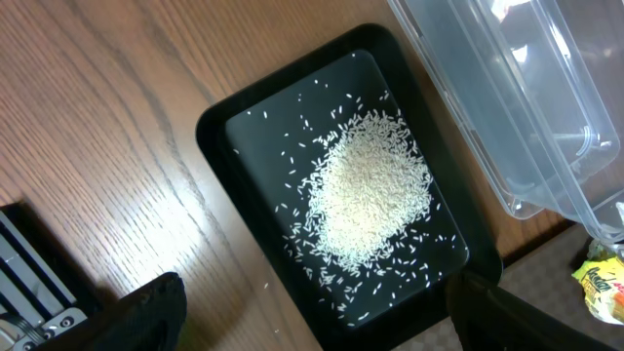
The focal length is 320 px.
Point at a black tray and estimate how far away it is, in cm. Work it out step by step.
Location: (291, 94)
Edge pixels: (283, 68), (425, 327)
Span in the image = √((425 - 283)² + (327 - 68)²) = 295 px
Physical span ≈ 29.0 cm
Distance from the camera = focal length · physical span / span in the image = 320 · 29.0 / 295 = 31.5 cm
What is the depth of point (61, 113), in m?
0.284
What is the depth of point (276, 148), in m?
0.301
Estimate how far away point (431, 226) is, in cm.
32.5
